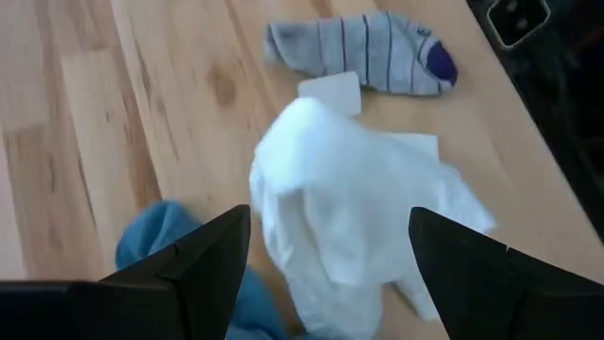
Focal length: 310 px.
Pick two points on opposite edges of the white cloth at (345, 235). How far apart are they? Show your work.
Real span ~ 12.7 cm
Opposite edges: (298, 314), (404, 139)
Span in the image = sqrt((404 - 298)**2 + (314 - 139)**2) = 205 px
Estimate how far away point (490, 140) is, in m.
0.270
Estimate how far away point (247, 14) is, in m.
0.268
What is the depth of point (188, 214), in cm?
20.9
